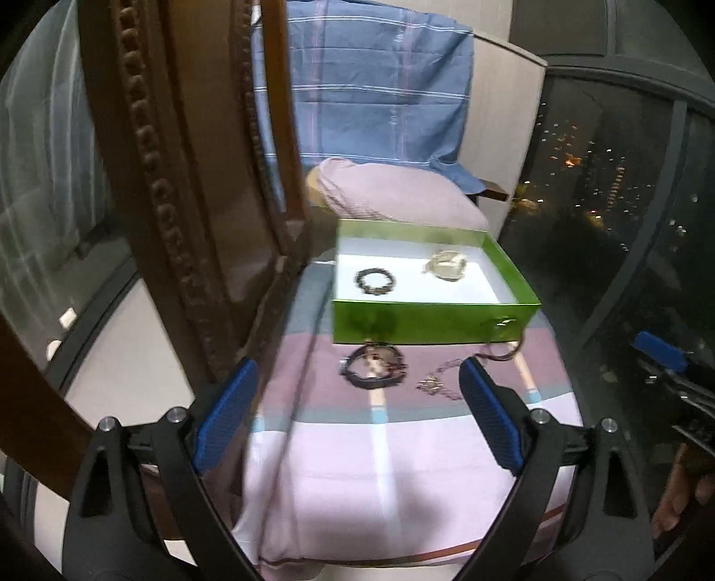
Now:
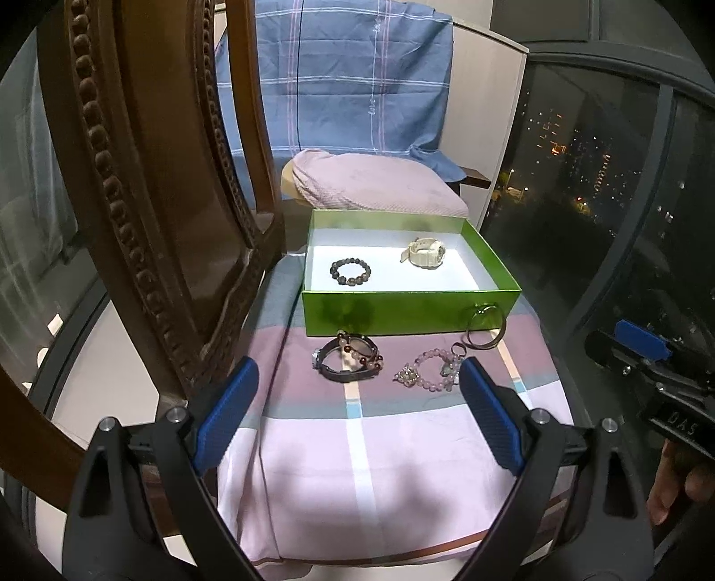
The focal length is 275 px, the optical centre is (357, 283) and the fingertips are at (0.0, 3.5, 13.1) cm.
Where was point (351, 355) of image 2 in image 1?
[378, 362]
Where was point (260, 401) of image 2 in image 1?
[288, 404]
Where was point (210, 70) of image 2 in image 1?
[250, 76]
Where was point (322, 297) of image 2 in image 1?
[348, 305]
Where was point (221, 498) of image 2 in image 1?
[249, 498]
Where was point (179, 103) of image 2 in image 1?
[222, 107]
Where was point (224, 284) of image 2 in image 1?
[257, 289]
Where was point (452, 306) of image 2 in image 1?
[473, 318]
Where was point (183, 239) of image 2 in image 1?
[224, 244]
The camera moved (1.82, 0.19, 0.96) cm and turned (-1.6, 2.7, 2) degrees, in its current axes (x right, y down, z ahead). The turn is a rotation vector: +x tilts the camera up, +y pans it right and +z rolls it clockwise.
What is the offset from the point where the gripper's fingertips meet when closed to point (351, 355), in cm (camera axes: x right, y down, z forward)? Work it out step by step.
In image 1: (378, 362)
Lens distortion: too large to triangulate
Depth by eye ≈ 27.9 cm
Right of the camera ≈ -0.6 cm
Down from the camera ≈ 7.5 cm
Offset = (right, down, depth) − fingertips = (-0.6, 7.5, 27.9) − (0.0, 3.5, 13.1) = (-0.6, 4.0, 14.8) cm
Between the fingers? no
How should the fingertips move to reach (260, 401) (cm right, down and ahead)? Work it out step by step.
In image 1: (288, 404)
Lens distortion: too large to triangulate
Depth by eye ≈ 22.5 cm
Right of the camera ≈ -8.9 cm
Down from the camera ≈ 10.8 cm
Offset = (right, down, depth) − fingertips = (-8.9, 10.8, 22.5) − (0.0, 3.5, 13.1) = (-8.9, 7.3, 9.4) cm
Between the fingers? no
